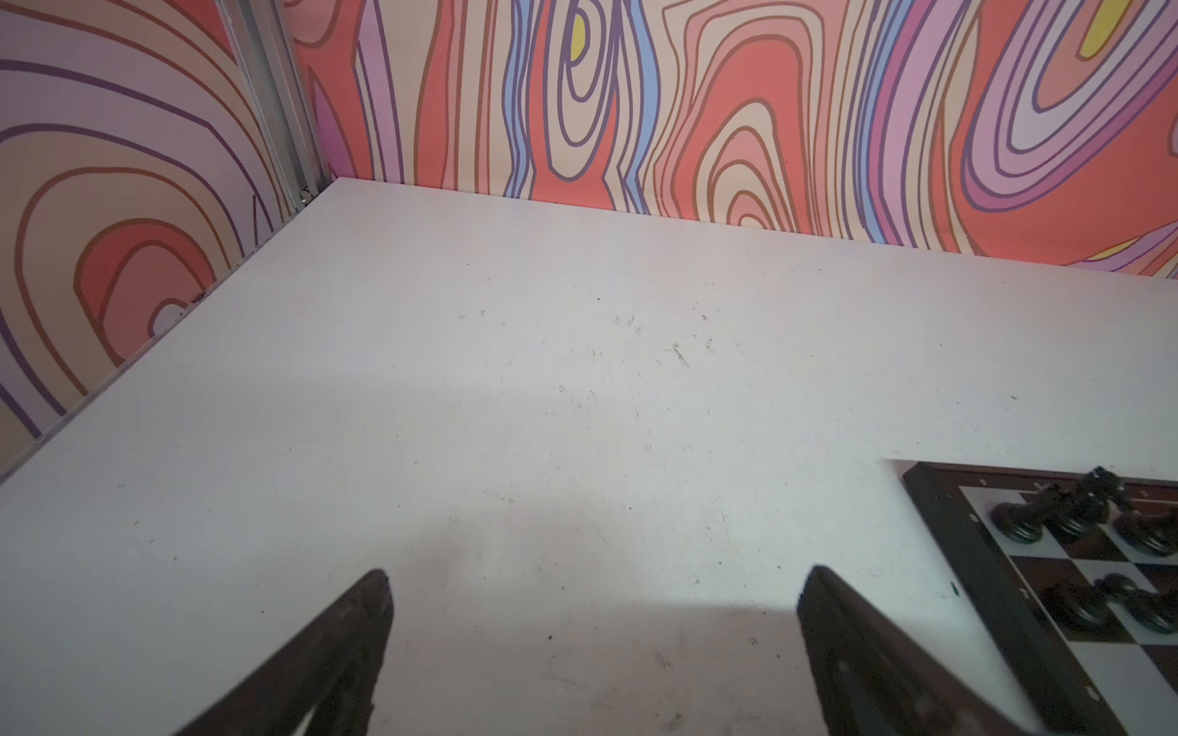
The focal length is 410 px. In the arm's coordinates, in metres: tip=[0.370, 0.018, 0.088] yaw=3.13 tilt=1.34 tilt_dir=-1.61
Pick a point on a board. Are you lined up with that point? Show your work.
Board: pixel (968, 560)
Going straight down, the gripper lands at: (557, 699)
Offset right in the picture ≈ 0.185 m
Offset up in the picture ≈ 0.049 m
Picture right, in the arm's axes = (cos(yaw), sin(yaw)) = (cos(3.13), sin(3.13)) = (-1.000, 0.012)
Picture up, in the arm's axes = (-sin(yaw), cos(yaw)) = (-0.012, -1.000)
Move = offset right · picture right + offset up · picture up = 0.185 · (-1.000, 0.012) + 0.049 · (-0.012, -1.000) = (-0.186, -0.047) m
Target = tip + move = (0.370, 0.018) + (-0.186, -0.047) = (0.184, -0.029) m
Distance to move = √((-0.186)² + (-0.047)²) = 0.192 m
Lined up (within 0.02 m)? 0.192 ≥ 0.02, so no
